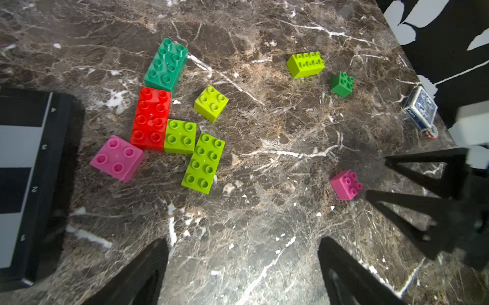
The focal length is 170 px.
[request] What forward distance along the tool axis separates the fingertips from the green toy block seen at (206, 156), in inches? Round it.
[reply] Approximately 5 in
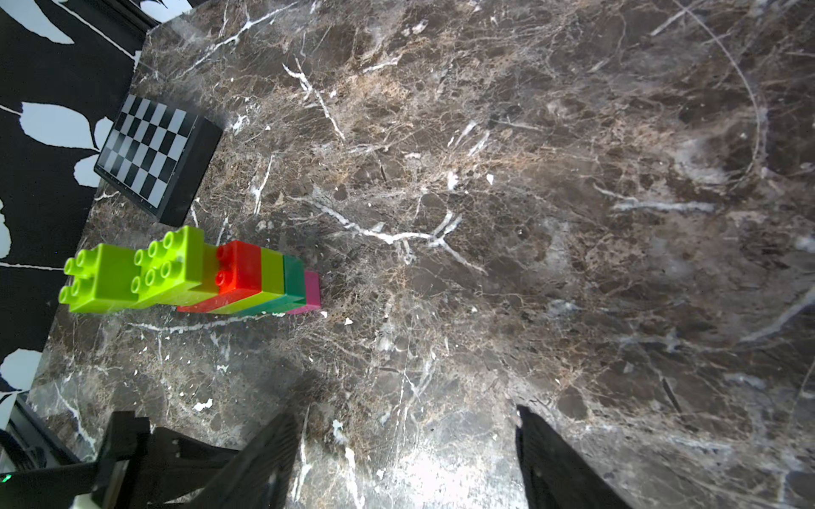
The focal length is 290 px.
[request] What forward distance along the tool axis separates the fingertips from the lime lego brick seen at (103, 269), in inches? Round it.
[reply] Approximately 3 in
